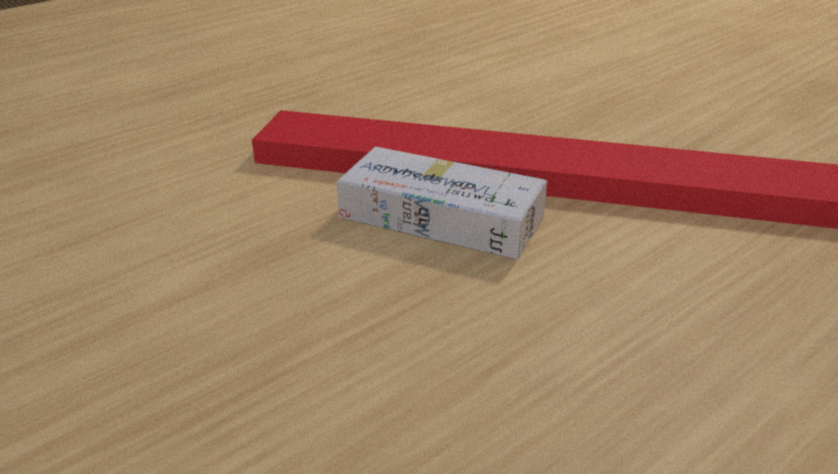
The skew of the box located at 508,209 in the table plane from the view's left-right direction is 24°.
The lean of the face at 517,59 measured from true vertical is 90°.
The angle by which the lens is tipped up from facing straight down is 57°.
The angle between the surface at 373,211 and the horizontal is 90°.
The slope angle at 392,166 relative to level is 0°.
